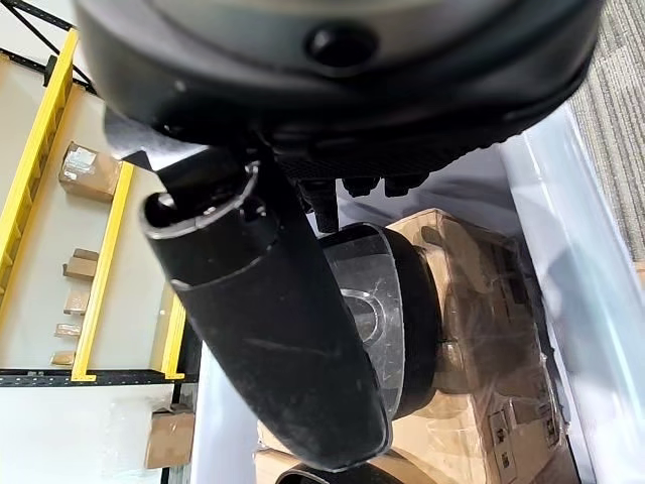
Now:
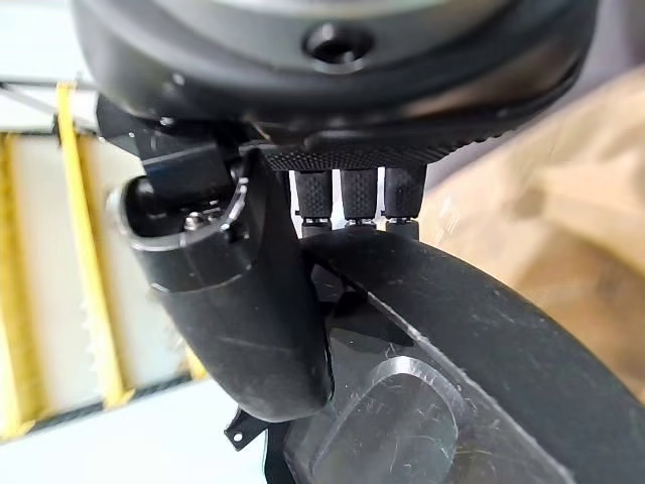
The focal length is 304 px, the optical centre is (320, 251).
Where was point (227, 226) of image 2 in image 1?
moved
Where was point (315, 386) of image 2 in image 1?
on the gripper
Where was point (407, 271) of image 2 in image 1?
moved
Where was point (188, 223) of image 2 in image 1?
moved
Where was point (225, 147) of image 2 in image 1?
on the gripper
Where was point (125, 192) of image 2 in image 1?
on the gripper
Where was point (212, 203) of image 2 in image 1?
moved
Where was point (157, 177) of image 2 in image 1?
on the gripper
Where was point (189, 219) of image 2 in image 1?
moved
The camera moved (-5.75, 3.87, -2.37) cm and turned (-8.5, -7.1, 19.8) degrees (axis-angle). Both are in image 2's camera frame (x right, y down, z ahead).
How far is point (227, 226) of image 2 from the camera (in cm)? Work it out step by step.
Same point in image 1: it moved, so can't triangulate
Depth ≈ 5.9 cm
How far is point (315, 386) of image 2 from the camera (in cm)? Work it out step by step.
Same point in image 1: it moves with the camera, so can't triangulate
Depth ≈ 8.4 cm
